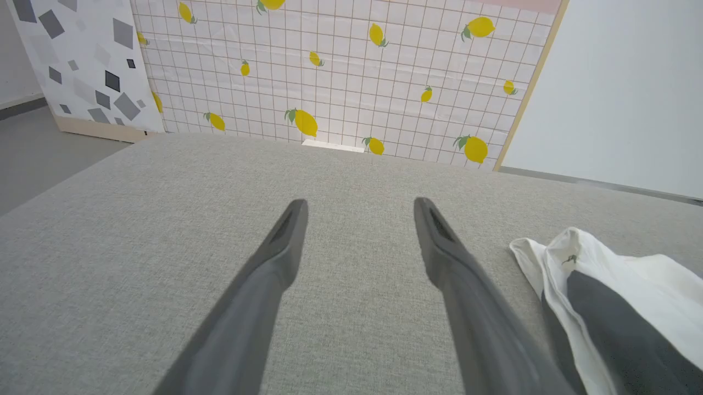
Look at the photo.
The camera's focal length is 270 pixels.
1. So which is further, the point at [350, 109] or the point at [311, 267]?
the point at [350, 109]
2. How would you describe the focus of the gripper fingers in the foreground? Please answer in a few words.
Somewhat blurred and out of focus.
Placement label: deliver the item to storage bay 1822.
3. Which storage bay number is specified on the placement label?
The placement label specifies storage bay 1822.
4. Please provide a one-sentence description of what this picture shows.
Two dark gripper fingers extend over a grey textured surface, with a white and dark grey fabric-like item at the lower right and patterned and plain panels standing in the background.
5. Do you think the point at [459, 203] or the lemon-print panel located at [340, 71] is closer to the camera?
the point at [459, 203]
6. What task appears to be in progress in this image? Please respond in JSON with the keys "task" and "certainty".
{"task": "possibly handling a piece of fabric on a flat surface", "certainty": "low"}
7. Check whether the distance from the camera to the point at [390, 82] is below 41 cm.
no
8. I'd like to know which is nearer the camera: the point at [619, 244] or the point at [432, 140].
the point at [619, 244]
